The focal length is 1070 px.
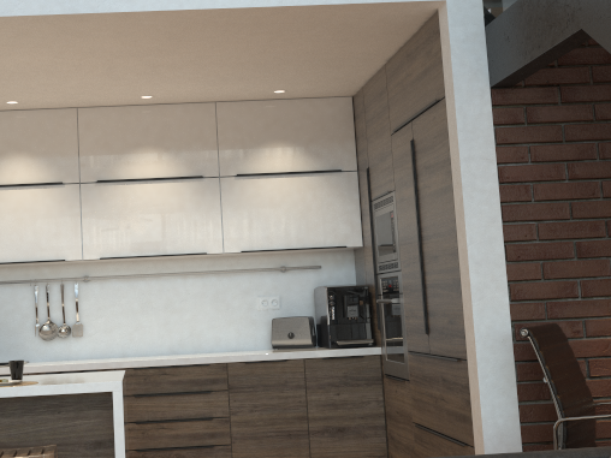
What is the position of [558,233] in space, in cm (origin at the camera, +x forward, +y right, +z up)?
(467, 106, -2)

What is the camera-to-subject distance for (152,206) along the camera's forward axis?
21.3 ft

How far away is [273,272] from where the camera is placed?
6.89 meters

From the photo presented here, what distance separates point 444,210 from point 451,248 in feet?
0.60

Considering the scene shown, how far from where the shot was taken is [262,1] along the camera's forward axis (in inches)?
179

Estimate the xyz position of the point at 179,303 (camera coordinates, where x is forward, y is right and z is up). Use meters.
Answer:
(6.78, -0.80, -0.47)

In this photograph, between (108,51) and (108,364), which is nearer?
(108,51)

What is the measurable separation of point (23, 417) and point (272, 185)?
8.44 ft

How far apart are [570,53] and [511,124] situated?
1.36 ft

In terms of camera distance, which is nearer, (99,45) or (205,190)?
(99,45)

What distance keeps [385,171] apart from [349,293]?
883 mm

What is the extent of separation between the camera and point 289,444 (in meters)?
6.23

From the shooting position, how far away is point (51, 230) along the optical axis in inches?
251

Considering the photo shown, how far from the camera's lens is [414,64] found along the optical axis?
17.2 feet

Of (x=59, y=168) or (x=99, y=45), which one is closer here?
(x=99, y=45)

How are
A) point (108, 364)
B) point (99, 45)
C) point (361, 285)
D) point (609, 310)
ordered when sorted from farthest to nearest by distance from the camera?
1. point (361, 285)
2. point (108, 364)
3. point (99, 45)
4. point (609, 310)

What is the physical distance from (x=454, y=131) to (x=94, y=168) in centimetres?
261

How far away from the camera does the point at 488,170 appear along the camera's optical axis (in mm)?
4644

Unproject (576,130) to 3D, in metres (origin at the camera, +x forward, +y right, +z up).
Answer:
(4.72, 1.16, 0.43)

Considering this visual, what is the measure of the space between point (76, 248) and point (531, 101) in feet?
9.78

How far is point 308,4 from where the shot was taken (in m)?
4.58

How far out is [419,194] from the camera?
17.4 ft

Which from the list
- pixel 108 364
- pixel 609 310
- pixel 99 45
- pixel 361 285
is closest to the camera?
pixel 609 310
